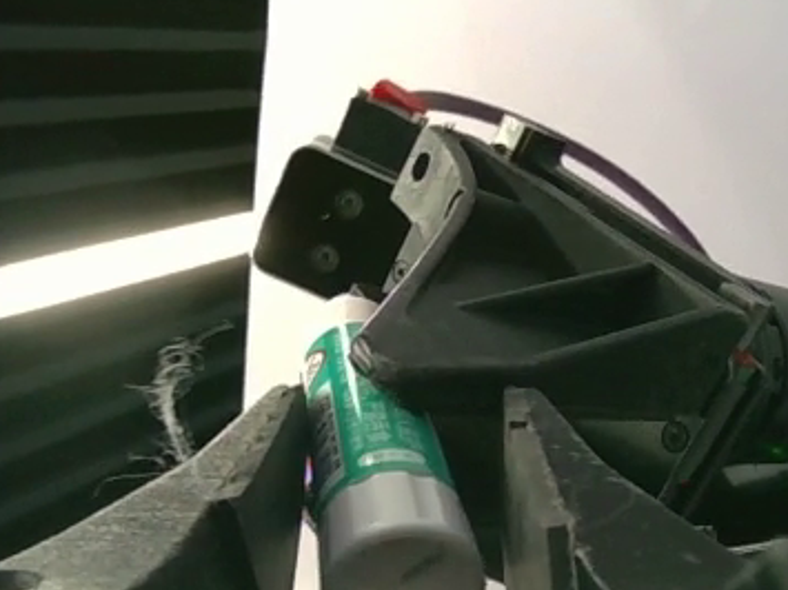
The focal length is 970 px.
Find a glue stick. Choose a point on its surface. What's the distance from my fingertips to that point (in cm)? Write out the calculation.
Where the fingertips would meet: pixel (401, 408), depth ≈ 14.9 cm
Glue stick: pixel (400, 562), depth ≈ 11.7 cm
Forward = object depth − fingertip depth = 11.7 − 14.9 = -3.2 cm
Right of the fingertips ≈ 0.2 cm
Down from the fingertips ≈ 1.5 cm
Distance = √(forward² + right² + down²) = √((-3.2)² + 0.2² + 1.5²) = 3.5 cm
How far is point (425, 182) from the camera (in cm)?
23.9
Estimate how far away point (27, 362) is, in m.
2.314
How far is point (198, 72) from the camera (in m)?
2.513
